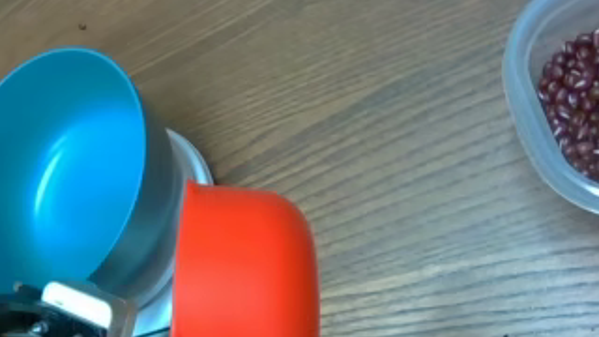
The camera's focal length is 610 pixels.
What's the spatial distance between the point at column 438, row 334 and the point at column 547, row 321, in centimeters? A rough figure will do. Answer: ~5 cm
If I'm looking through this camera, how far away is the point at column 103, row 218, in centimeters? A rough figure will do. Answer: ~41 cm
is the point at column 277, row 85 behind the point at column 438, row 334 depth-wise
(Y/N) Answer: Y
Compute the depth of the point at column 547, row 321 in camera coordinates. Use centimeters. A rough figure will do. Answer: ~33 cm
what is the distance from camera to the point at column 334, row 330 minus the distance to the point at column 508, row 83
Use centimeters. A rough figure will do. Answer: ~6 cm
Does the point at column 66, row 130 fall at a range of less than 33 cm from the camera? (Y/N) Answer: N
